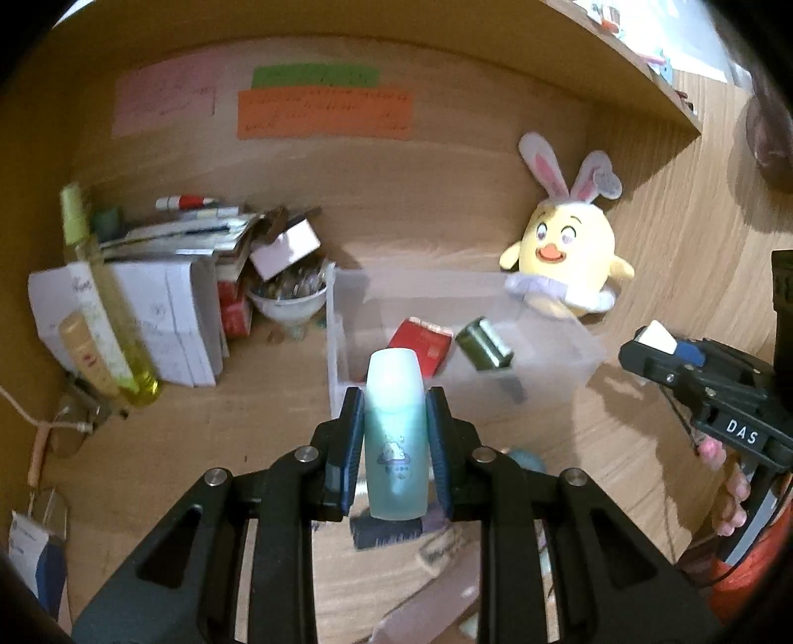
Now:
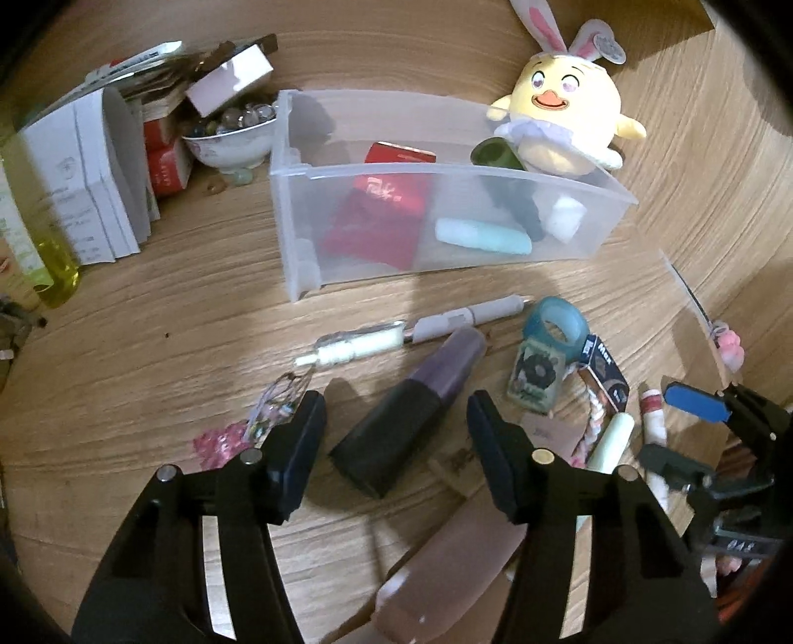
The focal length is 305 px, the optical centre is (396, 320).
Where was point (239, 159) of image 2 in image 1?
[294, 319]
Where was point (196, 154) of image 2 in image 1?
[258, 307]
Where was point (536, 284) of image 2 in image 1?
[518, 434]
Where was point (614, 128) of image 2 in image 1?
[607, 269]
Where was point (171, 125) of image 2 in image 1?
[238, 281]
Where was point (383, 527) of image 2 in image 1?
[384, 591]
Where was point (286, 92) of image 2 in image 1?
[332, 273]
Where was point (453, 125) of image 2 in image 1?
[465, 293]
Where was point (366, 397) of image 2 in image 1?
hidden
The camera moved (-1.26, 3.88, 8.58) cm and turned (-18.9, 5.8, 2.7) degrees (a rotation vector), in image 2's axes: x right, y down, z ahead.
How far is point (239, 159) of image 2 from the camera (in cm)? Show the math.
Same point in image 1: (294, 319)
Lens distortion: too large to triangulate
Depth by eye ~ 20.9 cm
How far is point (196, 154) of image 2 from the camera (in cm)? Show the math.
Same point in image 1: (258, 307)
Lens distortion: too large to triangulate
Depth by eye ~ 19.3 cm
